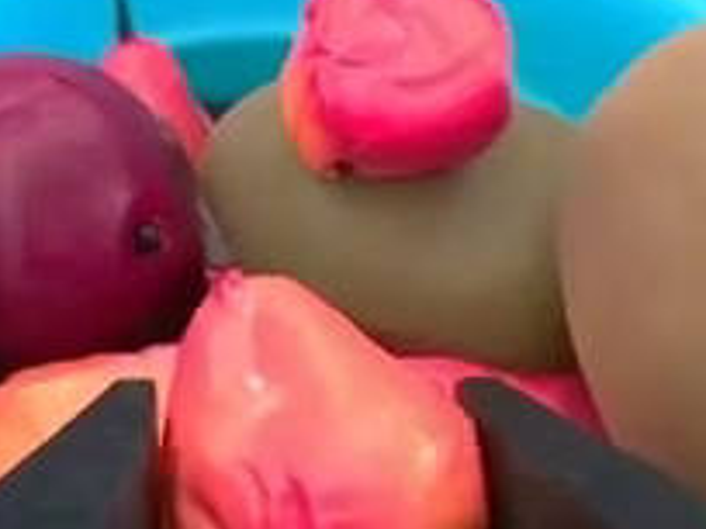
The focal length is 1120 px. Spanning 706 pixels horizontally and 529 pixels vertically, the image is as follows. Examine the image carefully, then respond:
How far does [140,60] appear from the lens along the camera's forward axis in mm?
173

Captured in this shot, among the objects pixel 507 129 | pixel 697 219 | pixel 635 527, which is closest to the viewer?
pixel 635 527

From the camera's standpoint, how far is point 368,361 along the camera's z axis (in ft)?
0.325

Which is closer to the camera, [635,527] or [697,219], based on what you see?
[635,527]

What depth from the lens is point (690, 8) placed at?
168 mm

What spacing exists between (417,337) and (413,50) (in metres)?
0.037

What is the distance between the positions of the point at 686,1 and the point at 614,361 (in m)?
0.068

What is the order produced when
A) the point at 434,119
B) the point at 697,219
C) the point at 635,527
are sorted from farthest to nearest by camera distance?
the point at 434,119
the point at 697,219
the point at 635,527

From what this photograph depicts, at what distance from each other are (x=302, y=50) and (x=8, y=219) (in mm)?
43

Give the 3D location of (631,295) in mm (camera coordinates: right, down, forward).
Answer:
(28, 3, 122)

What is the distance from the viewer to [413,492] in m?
0.090

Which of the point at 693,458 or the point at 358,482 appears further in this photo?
the point at 693,458

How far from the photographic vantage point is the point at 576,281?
0.440 ft

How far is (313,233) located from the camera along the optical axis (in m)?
0.152

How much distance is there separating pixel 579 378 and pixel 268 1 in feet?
0.273

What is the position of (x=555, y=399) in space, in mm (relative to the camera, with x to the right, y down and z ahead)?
(23, 16, 138)

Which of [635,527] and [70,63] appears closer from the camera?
[635,527]

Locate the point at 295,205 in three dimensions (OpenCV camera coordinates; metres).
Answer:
(-0.008, -0.008, 0.154)

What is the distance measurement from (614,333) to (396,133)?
0.035 metres

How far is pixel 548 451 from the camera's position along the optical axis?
0.091 meters

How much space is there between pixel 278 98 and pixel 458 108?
0.037 m

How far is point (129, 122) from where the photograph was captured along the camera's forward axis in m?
0.147

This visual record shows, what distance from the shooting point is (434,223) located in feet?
0.494
